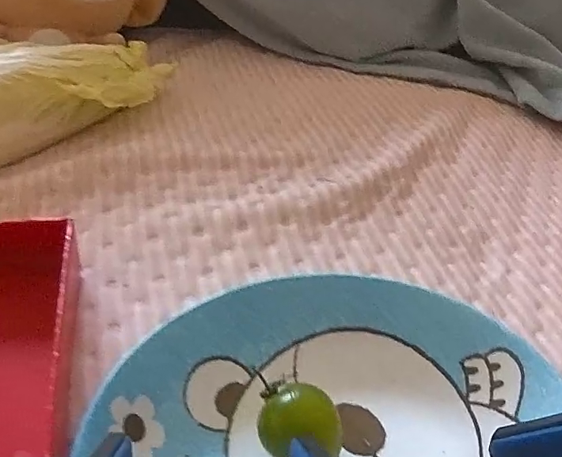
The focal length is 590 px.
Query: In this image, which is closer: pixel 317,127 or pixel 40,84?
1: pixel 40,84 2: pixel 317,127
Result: 1
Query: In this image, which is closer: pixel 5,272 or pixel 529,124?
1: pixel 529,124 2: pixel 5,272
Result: 2
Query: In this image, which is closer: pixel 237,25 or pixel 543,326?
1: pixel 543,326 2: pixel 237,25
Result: 1
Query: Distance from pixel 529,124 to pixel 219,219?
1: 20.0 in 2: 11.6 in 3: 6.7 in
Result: 2
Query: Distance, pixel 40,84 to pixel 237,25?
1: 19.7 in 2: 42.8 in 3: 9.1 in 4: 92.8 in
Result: 3
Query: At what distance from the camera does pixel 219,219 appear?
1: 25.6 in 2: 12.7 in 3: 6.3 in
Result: 2
